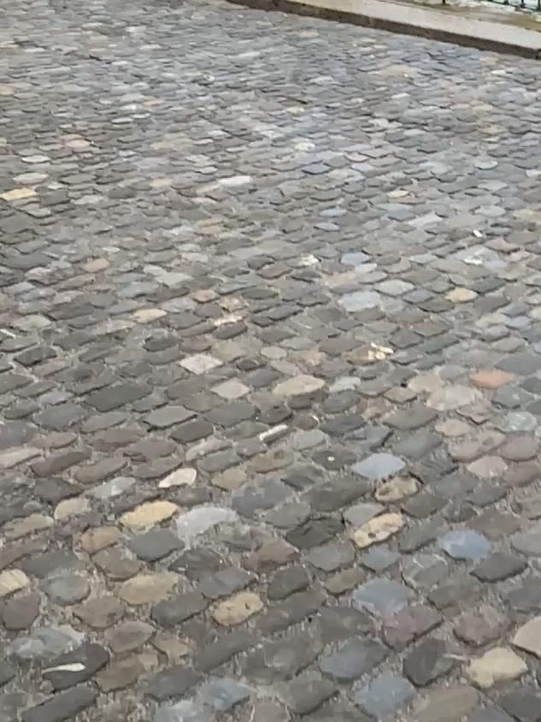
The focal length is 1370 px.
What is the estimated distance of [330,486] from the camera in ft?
9.26

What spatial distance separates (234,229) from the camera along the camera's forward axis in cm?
419

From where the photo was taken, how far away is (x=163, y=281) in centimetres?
382

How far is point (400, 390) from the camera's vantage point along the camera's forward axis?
10.5ft

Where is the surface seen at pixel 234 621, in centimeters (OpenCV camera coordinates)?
(-6, 44, 242)

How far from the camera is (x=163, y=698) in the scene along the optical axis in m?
2.25

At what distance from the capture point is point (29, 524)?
2.72m

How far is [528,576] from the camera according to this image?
8.27 ft

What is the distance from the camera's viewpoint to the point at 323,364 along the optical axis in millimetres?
3332

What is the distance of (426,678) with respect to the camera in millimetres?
2274

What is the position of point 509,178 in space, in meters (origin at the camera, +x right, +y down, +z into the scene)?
(0.82, -0.62, 4.61)
